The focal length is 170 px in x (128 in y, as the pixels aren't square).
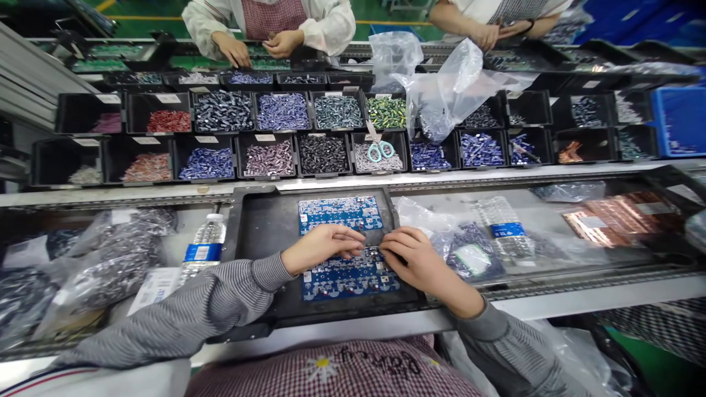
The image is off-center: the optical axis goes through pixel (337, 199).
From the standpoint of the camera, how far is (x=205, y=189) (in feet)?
1.219

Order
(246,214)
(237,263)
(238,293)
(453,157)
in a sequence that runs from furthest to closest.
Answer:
(453,157)
(246,214)
(237,263)
(238,293)

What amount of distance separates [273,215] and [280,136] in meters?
0.245

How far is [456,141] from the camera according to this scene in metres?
0.414

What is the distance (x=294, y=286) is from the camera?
0.288 meters

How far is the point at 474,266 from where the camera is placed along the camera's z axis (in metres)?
0.363

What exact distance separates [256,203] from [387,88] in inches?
22.34

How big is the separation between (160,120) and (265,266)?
1.647 feet

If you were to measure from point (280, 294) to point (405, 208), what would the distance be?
36.6cm

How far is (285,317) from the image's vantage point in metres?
0.260

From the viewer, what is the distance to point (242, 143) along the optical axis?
39.7 cm

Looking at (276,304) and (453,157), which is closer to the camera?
(276,304)

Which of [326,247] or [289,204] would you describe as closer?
[326,247]

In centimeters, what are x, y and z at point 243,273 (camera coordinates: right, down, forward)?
(-10.7, 11.2, 19.9)

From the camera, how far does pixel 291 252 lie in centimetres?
21.9

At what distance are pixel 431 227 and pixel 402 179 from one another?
171mm

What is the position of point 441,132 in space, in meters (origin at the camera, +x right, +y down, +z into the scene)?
(0.233, -0.198, 0.392)

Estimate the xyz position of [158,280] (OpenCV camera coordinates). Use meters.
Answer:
(-0.364, 0.219, 0.354)

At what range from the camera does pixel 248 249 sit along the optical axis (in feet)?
1.015

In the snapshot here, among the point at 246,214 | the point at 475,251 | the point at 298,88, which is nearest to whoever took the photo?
the point at 246,214

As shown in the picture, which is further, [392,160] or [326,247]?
[392,160]

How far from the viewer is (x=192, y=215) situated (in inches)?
18.00

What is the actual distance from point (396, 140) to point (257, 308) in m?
0.477
